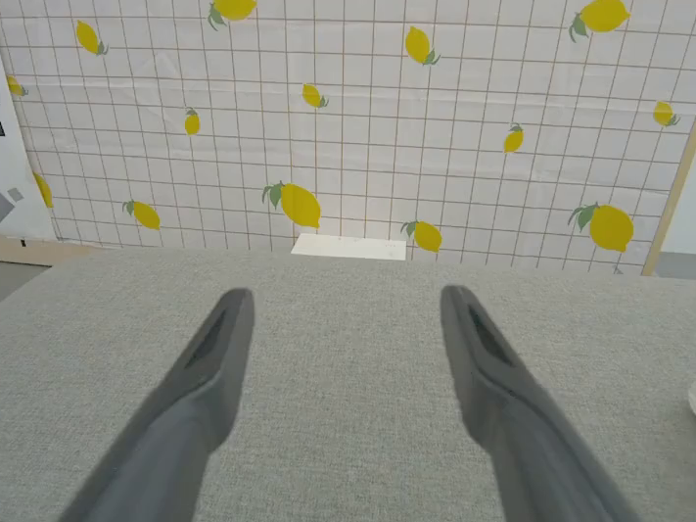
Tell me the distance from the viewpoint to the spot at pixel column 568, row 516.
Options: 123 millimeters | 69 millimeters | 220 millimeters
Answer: 69 millimeters
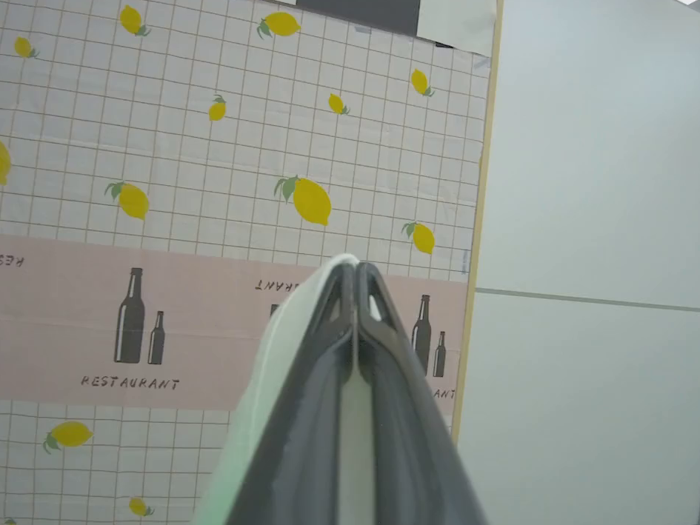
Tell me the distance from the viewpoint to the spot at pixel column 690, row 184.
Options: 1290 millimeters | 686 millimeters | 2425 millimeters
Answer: 1290 millimeters
